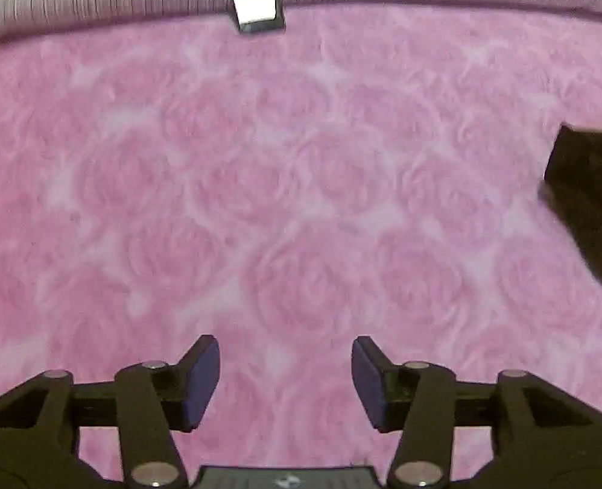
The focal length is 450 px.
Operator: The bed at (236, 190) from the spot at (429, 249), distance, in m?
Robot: 0.204
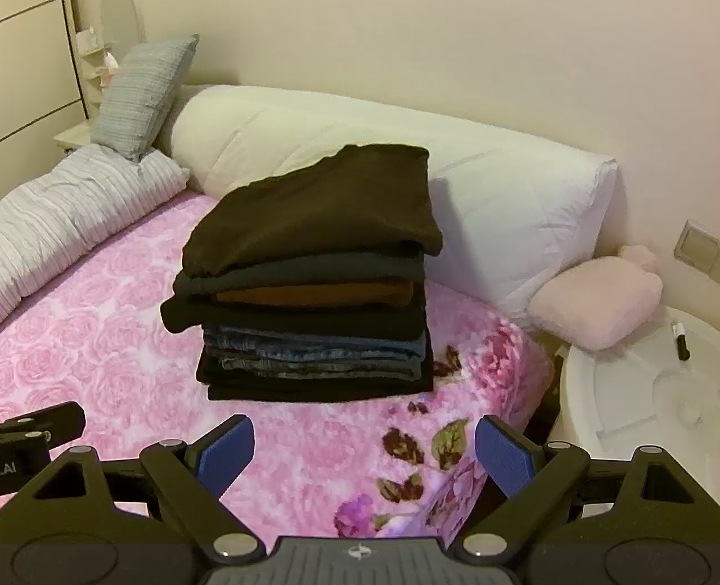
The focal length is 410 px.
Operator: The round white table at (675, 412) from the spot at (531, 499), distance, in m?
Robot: 0.655
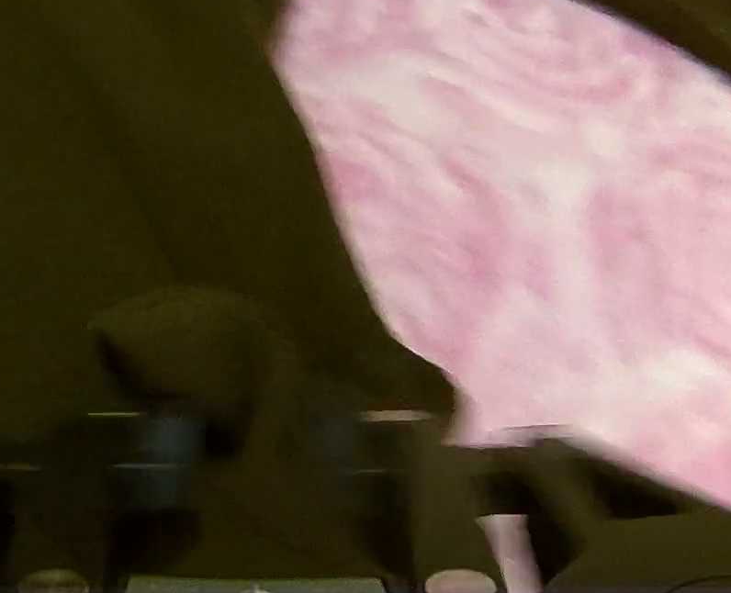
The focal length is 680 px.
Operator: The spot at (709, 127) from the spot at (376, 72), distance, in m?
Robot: 0.136
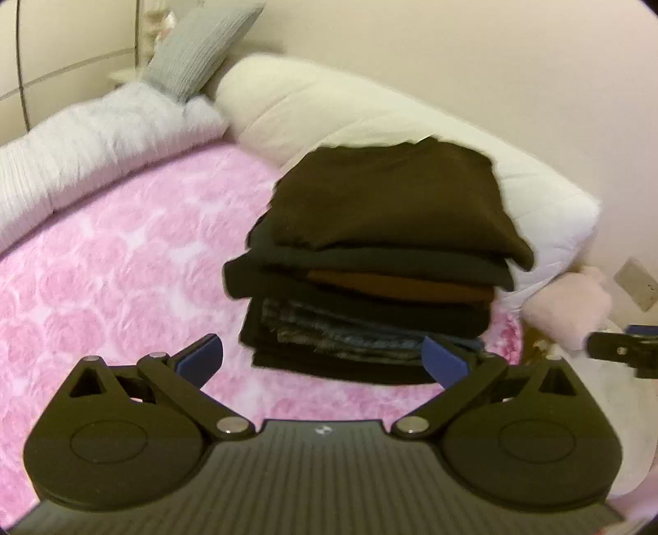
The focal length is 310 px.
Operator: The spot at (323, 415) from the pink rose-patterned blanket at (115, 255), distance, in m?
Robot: 0.475
